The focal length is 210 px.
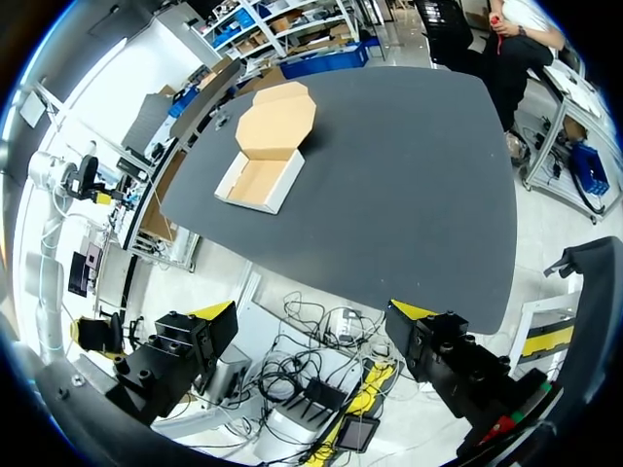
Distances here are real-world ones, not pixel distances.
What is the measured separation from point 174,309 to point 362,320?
1776mm

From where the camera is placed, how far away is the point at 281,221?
1.318ft

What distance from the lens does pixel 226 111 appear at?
0.82 m

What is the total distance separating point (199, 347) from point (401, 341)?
0.10 meters

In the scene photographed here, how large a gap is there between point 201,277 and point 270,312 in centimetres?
82.7

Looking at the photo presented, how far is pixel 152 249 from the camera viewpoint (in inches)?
78.43

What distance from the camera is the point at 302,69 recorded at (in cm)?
200.3

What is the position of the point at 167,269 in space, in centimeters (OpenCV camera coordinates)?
(-162.6, 40.4, 185.0)

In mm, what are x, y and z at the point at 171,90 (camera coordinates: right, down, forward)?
(-2344, -2366, 2146)

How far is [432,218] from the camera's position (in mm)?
283

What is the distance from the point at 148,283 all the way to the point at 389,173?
9.735 ft

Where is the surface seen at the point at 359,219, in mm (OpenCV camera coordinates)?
(77, -24, 335)

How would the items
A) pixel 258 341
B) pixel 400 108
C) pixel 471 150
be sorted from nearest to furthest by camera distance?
pixel 471 150 < pixel 400 108 < pixel 258 341

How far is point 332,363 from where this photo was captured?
849 mm

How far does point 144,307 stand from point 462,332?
3131 mm

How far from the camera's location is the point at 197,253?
1.68 metres

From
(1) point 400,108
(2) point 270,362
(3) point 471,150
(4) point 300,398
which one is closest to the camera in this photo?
(3) point 471,150

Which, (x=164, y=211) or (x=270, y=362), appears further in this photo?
(x=270, y=362)

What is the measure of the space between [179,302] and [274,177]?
6.000 feet

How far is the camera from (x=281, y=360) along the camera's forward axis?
0.93 meters

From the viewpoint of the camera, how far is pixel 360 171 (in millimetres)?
368

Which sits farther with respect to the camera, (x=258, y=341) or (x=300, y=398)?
(x=258, y=341)

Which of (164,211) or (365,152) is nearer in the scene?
(365,152)
